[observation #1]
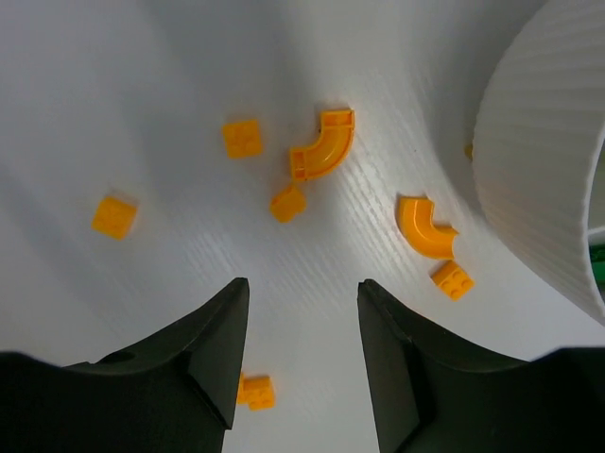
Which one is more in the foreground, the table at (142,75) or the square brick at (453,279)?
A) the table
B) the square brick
A

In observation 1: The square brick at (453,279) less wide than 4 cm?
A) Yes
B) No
A

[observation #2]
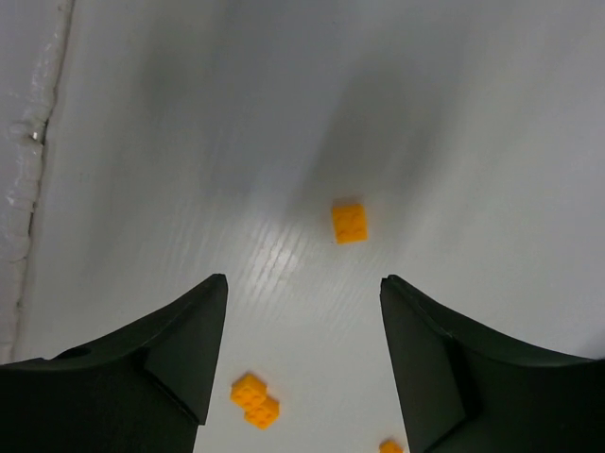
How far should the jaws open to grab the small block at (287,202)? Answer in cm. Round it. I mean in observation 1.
2 cm

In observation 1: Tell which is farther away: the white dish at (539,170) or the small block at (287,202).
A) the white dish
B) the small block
B

